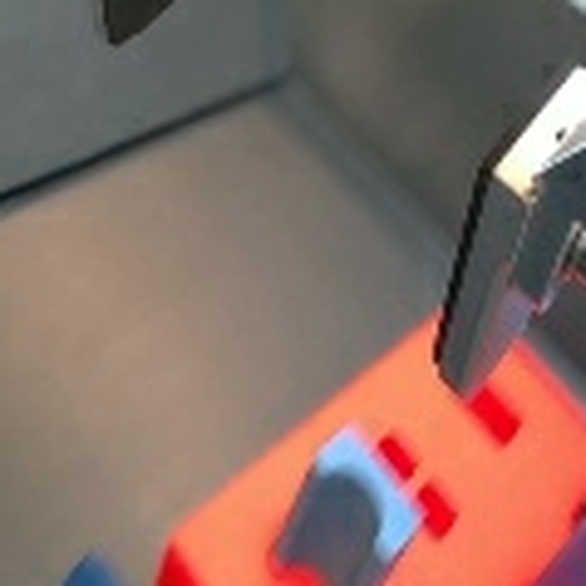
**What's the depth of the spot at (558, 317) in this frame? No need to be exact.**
53 cm.

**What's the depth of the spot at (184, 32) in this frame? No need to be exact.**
53 cm.

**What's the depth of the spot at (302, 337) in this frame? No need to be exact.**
46 cm.

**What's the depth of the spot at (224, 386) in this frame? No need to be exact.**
42 cm.

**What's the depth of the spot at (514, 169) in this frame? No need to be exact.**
12 cm.

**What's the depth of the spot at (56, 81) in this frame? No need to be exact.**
46 cm.

